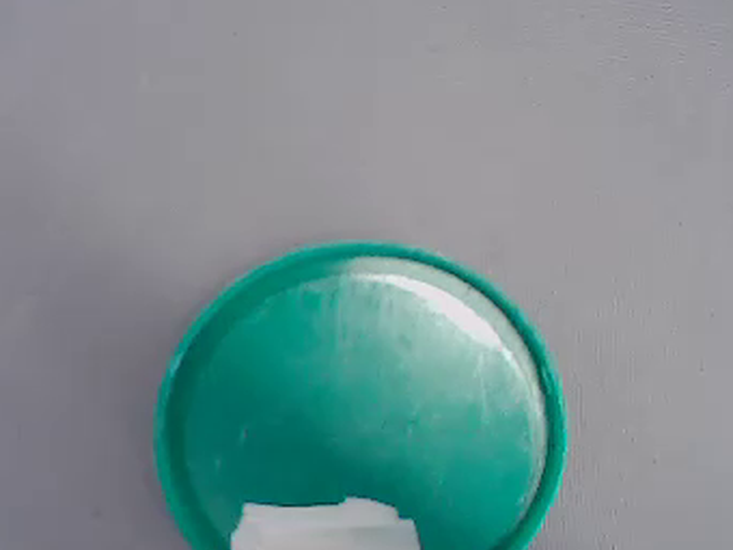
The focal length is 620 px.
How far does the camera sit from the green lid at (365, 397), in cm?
Approximately 12.1cm.
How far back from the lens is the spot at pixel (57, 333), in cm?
Estimated at 12.9cm.
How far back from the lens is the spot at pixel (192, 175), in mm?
That's 128mm.
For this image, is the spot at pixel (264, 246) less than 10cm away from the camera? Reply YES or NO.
NO
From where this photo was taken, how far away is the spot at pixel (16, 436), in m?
The spot at pixel (16, 436) sits about 0.129m away.
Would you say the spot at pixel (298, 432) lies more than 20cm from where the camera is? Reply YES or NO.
NO
